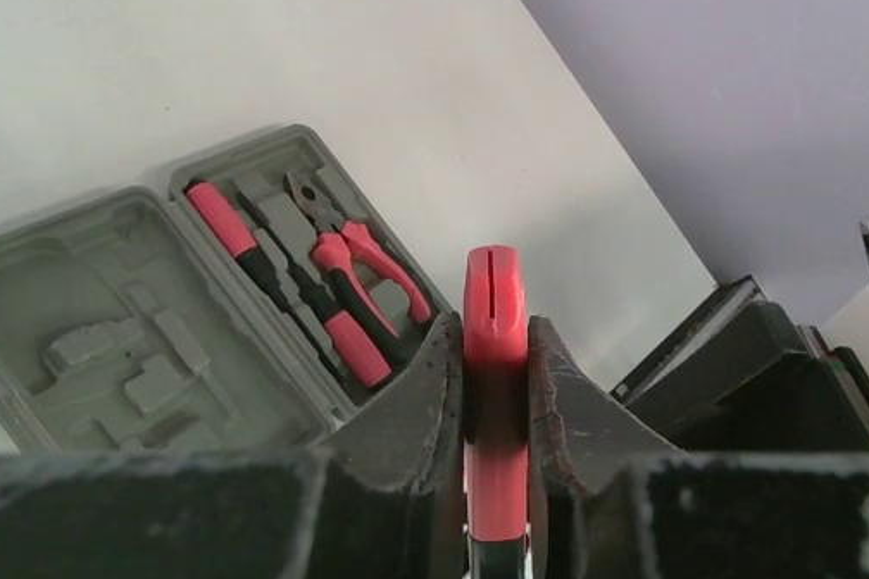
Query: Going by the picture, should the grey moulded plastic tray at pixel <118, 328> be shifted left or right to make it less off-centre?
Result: right
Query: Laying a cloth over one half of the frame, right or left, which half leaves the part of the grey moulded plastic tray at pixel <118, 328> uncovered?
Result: right
